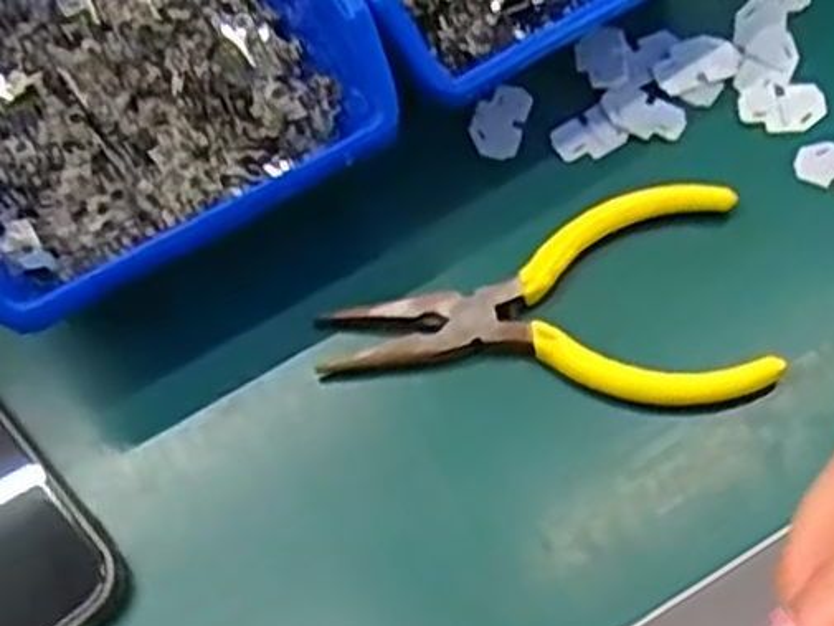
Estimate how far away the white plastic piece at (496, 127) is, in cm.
34.6
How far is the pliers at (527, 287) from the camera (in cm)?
31.7
